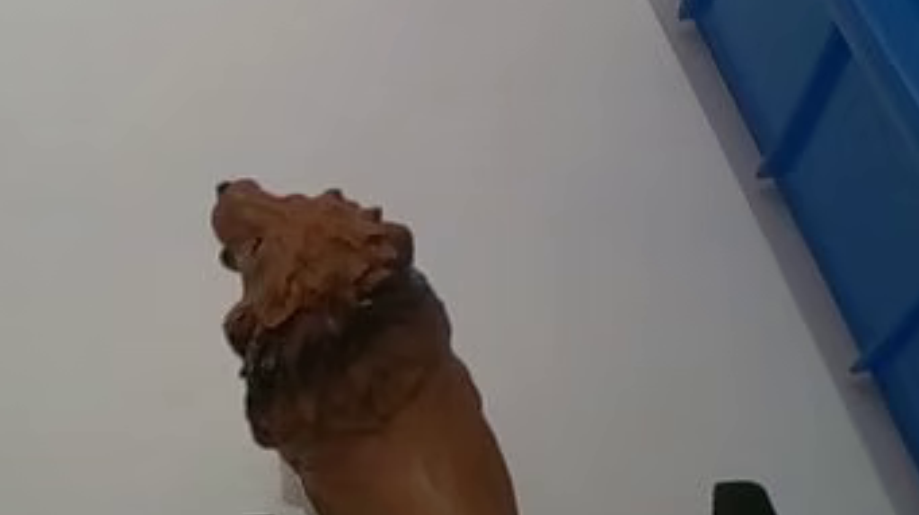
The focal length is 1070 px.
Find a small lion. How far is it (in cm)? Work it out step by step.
Position in the image: (365, 397)
Endpoints: (314, 503), (488, 430)
Apparent size = √((488 − 314)² + (503 − 430)²) = 189 px
Real size ≈ 2.6 cm
Depth = focal length × real size ÷ apparent size = 1070 × 2.6 ÷ 189 = 14.7 cm
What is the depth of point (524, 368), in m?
0.205
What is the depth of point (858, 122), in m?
0.183
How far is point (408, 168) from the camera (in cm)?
22.7
